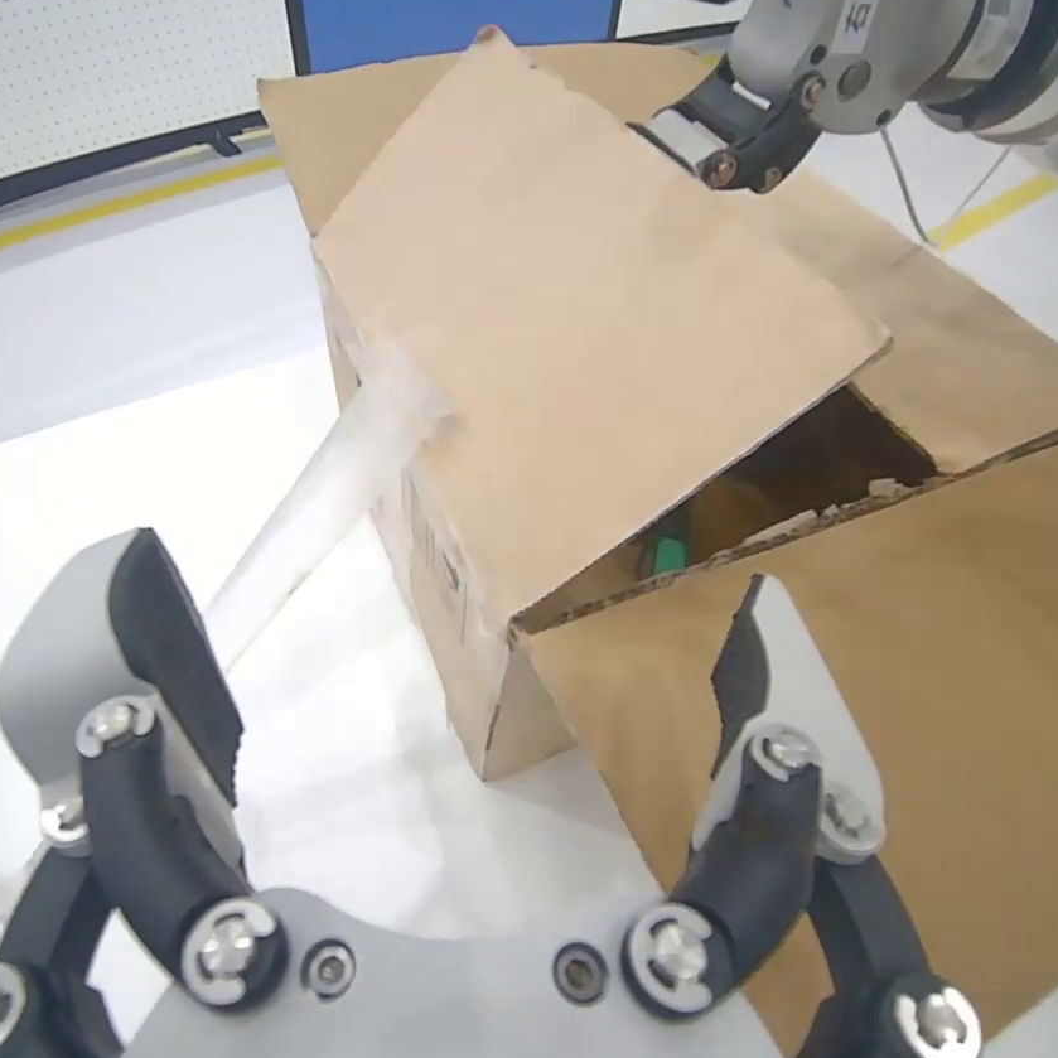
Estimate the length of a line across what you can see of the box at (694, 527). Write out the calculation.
True span ≈ 34.3 cm
Opposite edges: (509, 772), (910, 244)
Span in pixels = √((910 - 509)² + (772 - 244)²) = 663 px
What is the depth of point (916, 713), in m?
0.156
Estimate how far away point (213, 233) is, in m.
1.795
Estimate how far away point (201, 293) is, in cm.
161.7
